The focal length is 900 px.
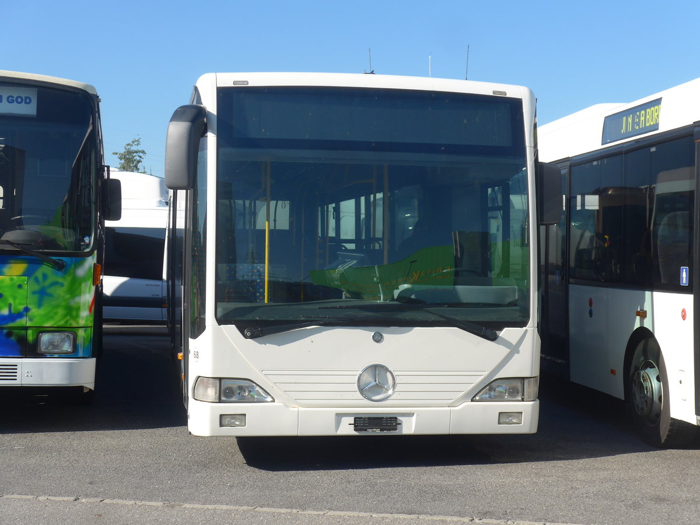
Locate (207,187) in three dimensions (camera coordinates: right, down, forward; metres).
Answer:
(-0.99, -0.52, 6.27)

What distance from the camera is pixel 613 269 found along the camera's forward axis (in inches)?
322

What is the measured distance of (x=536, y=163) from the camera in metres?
6.75

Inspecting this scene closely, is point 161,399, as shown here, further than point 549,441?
Yes

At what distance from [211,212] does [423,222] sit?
1.50 m

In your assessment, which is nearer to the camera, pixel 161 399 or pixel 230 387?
pixel 230 387

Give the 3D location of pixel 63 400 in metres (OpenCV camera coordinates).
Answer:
(-3.02, 1.46, 9.52)

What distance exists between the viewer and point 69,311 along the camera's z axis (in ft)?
25.1

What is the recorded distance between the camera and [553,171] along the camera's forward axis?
680 cm

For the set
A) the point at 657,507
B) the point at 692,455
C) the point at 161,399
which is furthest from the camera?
the point at 161,399

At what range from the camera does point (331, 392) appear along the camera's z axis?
6336 millimetres

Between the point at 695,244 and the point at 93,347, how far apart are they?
508cm

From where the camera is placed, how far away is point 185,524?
5.18m

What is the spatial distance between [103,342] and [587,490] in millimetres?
11382

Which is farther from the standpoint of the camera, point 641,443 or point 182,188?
point 641,443

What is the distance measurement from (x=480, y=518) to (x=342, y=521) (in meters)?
0.83

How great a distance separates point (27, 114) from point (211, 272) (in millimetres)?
2747

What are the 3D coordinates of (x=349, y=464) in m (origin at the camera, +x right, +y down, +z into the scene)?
(0.00, 1.52, 6.81)

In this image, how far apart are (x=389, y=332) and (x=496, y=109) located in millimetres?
1843

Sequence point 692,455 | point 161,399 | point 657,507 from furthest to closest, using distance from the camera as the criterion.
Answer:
point 161,399 > point 692,455 > point 657,507

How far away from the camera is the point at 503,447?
24.6 ft

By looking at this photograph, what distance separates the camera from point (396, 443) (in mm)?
7660

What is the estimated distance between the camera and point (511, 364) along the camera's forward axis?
648 centimetres
